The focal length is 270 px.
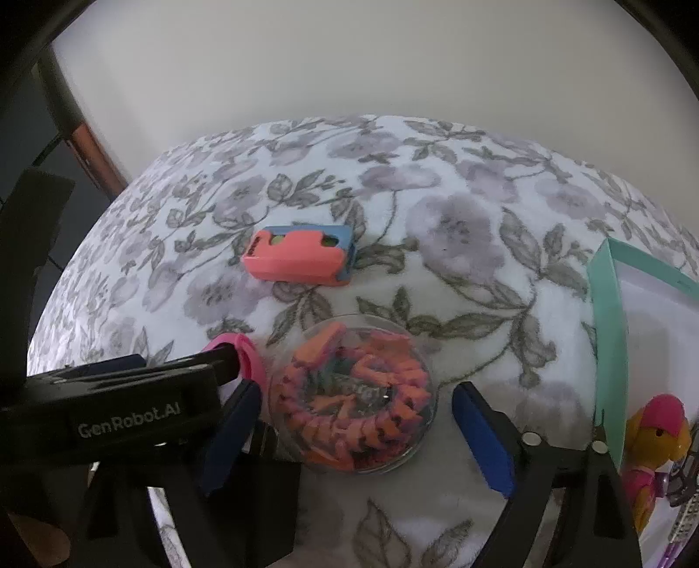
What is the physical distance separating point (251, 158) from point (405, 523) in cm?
37.9

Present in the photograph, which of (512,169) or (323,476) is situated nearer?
(323,476)

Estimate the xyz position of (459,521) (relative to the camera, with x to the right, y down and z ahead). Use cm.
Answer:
(4.8, 9.8, 8.7)

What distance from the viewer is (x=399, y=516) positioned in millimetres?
95

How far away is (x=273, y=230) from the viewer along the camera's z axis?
174mm

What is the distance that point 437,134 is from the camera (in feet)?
0.78

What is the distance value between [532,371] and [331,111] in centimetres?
40.5

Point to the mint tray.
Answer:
(610,332)

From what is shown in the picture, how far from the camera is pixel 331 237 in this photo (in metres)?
0.16

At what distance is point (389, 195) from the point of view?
194 mm

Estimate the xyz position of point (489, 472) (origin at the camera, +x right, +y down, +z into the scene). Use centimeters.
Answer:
(4.5, 5.5, 6.9)

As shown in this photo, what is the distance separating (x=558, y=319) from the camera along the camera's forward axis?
124 millimetres

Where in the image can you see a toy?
[655, 441]

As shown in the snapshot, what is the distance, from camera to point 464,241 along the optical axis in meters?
0.16

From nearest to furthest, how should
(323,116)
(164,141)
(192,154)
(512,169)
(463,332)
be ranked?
(463,332)
(512,169)
(323,116)
(192,154)
(164,141)

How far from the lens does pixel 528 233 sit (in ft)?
0.51

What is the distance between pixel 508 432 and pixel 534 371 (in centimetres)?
6.4

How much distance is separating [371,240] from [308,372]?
110 mm

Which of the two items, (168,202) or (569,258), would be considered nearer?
(569,258)
